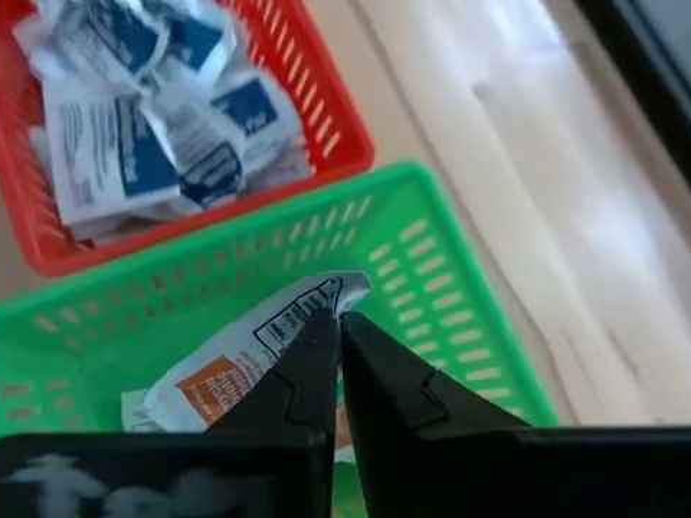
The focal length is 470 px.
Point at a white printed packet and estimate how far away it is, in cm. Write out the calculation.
Position in the image: (216, 374)
Edges: (158, 424), (339, 272)
Size in the image = √((339 - 158)² + (424 - 272)²) = 236 px
Real size ≈ 7.0 cm
Distance = focal length × real size / size in the image = 470 × 7.0 / 236 = 13.9 cm
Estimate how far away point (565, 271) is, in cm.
22.9
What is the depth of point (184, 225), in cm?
14.0
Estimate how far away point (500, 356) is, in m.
0.15
